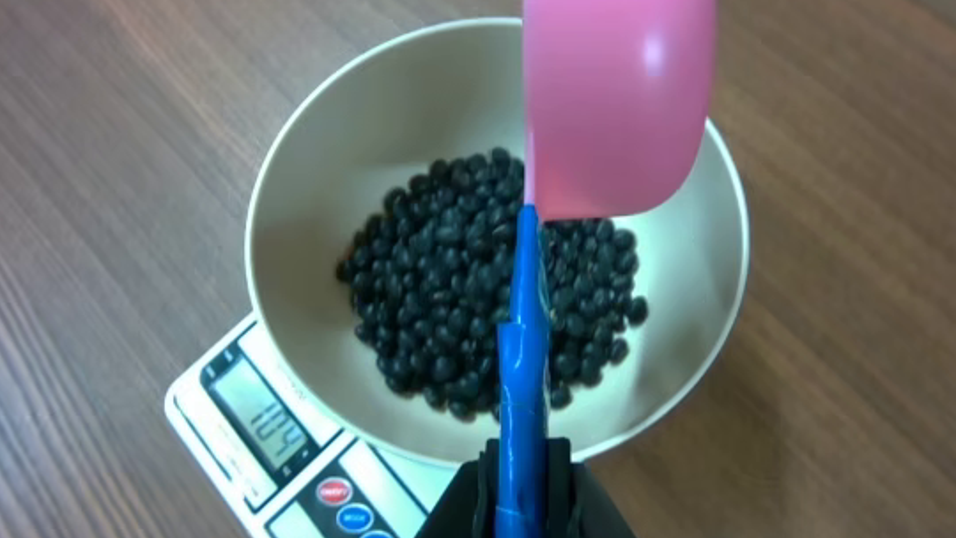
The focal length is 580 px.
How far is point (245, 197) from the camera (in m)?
0.312
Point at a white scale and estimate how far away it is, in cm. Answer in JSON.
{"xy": [328, 496], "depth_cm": 24.0}
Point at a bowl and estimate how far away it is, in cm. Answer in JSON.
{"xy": [418, 105], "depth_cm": 24.2}
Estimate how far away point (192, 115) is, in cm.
33.1
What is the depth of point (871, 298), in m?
0.289
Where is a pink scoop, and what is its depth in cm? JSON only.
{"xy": [618, 16], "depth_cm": 10.5}
